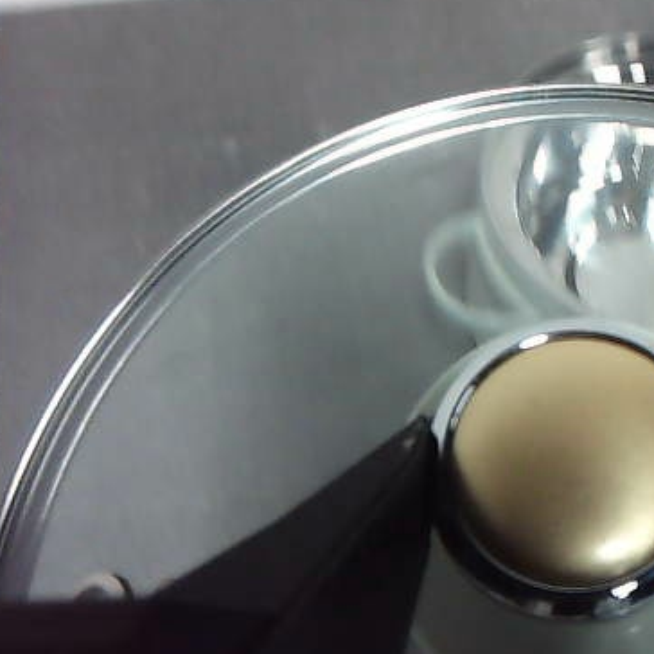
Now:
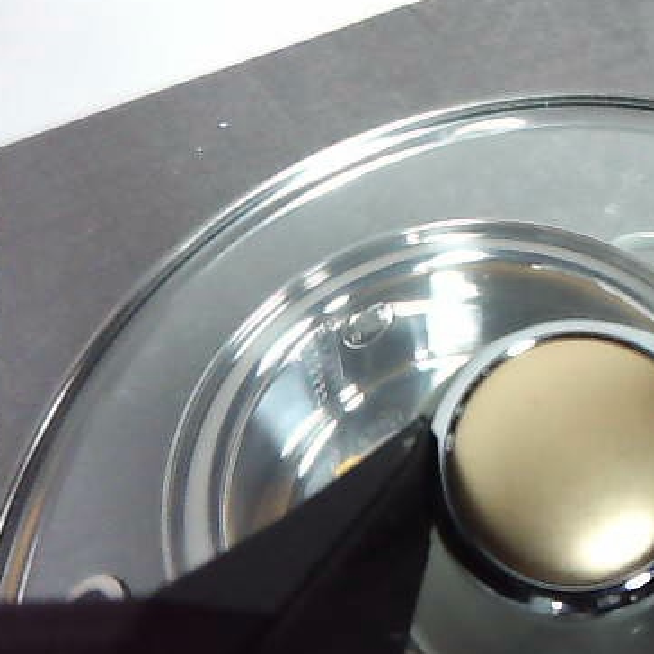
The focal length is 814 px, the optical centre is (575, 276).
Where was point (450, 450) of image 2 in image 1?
moved
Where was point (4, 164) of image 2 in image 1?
out of view
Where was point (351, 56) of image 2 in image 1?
out of view
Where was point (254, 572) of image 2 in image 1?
on the gripper
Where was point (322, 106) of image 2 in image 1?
out of view
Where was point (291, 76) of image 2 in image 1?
out of view
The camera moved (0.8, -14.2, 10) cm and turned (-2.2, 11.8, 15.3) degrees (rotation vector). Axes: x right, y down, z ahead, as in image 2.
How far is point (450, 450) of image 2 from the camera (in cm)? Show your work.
In image 1: it moved, so can't triangulate
Estimated depth ≈ 11.6 cm
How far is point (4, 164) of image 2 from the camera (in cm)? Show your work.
In image 1: out of view, so can't triangulate
Estimated depth ≈ 57.3 cm
